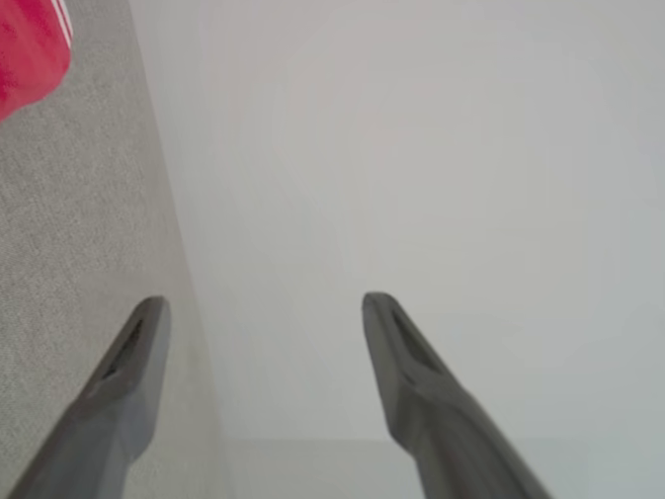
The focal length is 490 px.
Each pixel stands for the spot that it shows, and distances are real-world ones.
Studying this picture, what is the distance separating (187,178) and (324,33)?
0.810 ft

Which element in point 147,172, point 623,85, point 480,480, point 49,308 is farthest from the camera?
point 623,85

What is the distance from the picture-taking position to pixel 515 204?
58.3cm

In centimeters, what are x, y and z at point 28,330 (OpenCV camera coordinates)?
(-12.9, 3.5, 19.3)

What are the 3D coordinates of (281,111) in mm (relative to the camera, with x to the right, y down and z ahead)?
(-59, -158, 554)

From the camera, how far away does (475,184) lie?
0.58 m

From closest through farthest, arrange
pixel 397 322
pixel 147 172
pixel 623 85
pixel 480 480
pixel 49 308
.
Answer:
pixel 480 480, pixel 397 322, pixel 49 308, pixel 147 172, pixel 623 85

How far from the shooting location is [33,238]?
0.20 m

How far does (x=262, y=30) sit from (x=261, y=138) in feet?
0.40

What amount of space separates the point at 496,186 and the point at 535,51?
5.75 inches

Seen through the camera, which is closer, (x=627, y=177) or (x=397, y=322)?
(x=397, y=322)

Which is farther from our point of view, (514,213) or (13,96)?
(514,213)

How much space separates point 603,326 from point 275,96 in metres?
0.49

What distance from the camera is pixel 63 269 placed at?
0.730ft

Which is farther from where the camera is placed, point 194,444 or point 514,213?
point 514,213

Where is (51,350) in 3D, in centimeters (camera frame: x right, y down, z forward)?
(-12.8, 4.6, 21.0)

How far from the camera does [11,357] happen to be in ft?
0.60

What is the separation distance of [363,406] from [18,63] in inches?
29.32

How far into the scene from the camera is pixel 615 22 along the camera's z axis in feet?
1.55

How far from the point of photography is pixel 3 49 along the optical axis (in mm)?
121

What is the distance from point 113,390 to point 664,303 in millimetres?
701

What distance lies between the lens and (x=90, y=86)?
0.26m

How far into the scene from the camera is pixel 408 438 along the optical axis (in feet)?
0.27
